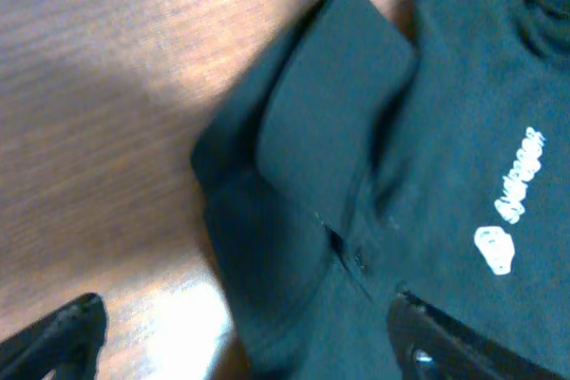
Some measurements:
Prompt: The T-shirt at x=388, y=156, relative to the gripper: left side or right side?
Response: right

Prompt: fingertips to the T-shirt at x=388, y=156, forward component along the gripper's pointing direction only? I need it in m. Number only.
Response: 0.09

